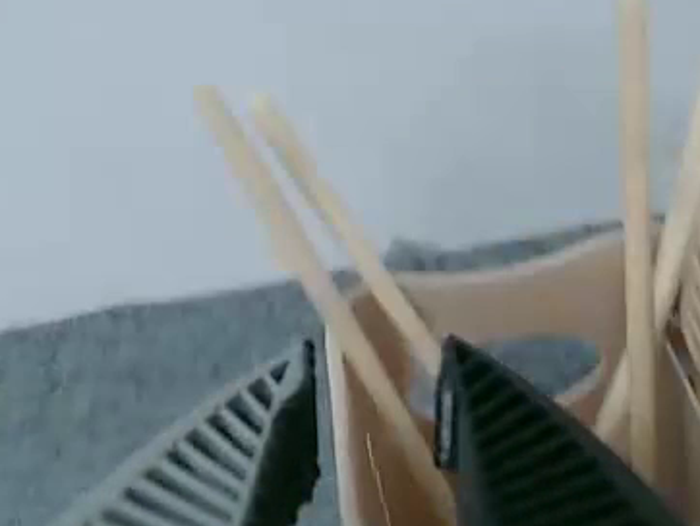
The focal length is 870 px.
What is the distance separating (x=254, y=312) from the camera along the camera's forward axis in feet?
1.378

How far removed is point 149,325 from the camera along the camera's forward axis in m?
0.423

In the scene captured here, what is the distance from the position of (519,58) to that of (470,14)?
3.1 cm

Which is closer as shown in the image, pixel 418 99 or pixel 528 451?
pixel 528 451

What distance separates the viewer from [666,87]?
37.3cm

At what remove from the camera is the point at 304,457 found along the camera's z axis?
0.391 ft

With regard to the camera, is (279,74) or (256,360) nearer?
(279,74)

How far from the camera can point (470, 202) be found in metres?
0.409

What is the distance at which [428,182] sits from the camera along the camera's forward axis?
0.398 meters

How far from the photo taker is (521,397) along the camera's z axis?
0.360 ft

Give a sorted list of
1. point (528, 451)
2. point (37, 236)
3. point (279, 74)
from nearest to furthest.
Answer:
point (528, 451)
point (279, 74)
point (37, 236)

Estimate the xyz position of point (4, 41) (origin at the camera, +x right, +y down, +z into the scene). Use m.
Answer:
(-0.127, -0.082, 0.327)

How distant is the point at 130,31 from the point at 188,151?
2.33 inches

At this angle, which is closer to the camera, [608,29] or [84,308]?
[608,29]

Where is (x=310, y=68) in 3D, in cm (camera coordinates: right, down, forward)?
(-1.6, -7.8, 34.8)

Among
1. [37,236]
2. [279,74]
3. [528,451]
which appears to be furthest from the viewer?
[37,236]

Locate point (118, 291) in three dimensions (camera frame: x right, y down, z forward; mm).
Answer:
(-110, 13, 426)

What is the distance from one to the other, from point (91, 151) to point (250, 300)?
0.345 ft

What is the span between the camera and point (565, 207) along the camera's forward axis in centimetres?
41.7

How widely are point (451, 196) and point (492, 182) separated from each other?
0.020 m

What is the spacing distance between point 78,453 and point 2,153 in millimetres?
127

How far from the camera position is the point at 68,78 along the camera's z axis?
0.341m

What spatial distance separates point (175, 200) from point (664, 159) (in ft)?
0.743
